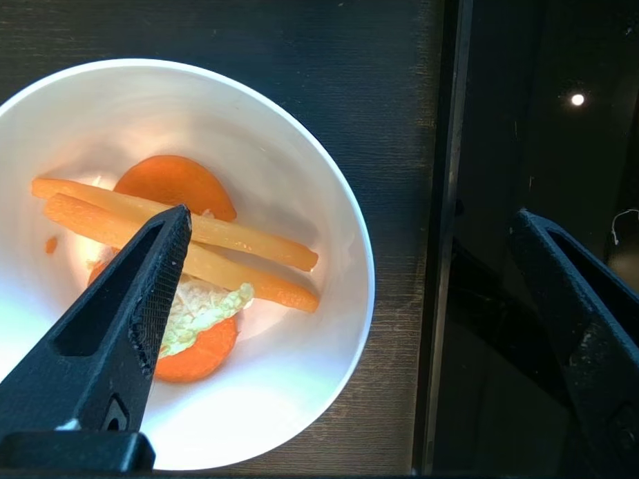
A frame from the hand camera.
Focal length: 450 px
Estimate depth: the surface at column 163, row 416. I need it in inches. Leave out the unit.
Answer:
5.9
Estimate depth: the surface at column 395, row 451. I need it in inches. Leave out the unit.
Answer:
7.4
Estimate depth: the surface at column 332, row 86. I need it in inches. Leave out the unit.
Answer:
5.9
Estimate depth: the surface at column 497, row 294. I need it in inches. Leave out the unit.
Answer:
6.7
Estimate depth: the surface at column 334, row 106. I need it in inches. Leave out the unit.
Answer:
5.9
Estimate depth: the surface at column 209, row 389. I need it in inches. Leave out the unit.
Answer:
6.2
